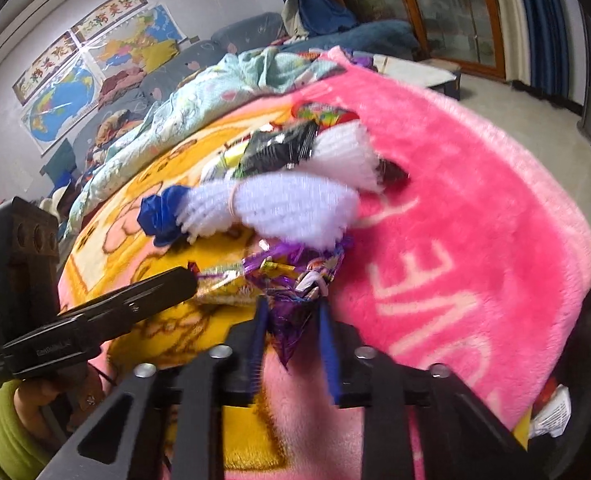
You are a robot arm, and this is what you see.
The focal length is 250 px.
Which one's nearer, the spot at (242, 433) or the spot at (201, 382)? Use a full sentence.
Of the spot at (242, 433) and the spot at (201, 382), nearest the camera position is the spot at (201, 382).
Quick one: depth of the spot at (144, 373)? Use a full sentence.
Looking through the camera, the spot at (144, 373) is about 6.1 cm away.
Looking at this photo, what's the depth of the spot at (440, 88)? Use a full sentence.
Looking through the camera, the spot at (440, 88) is about 57.9 cm away.
